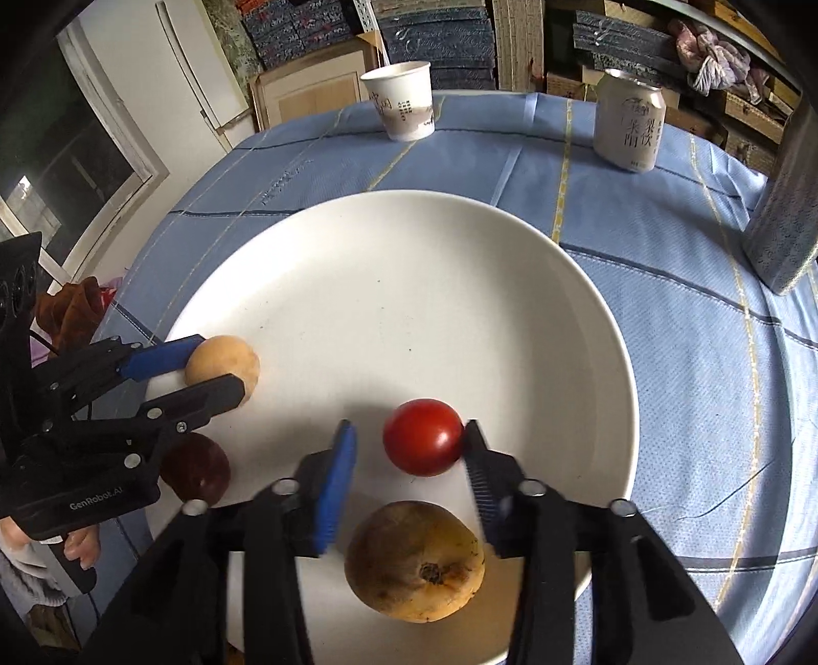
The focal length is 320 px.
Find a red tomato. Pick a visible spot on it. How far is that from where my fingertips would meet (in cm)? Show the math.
Where the fingertips would meet: at (413, 435), depth ≈ 12.9 cm
Red tomato: at (423, 444), depth ≈ 10.4 cm
Ahead = object depth − fingertip depth = 10.4 − 12.9 = -2.5 cm
Right of the fingertips ≈ 0.3 cm
Down from the fingertips ≈ -0.4 cm
Total distance = √(ahead² + right² + down²) = √((-2.5)² + 0.3² + (-0.4)²) = 2.5 cm
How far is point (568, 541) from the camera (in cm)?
5.1
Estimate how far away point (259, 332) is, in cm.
18.4
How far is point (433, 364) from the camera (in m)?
0.150
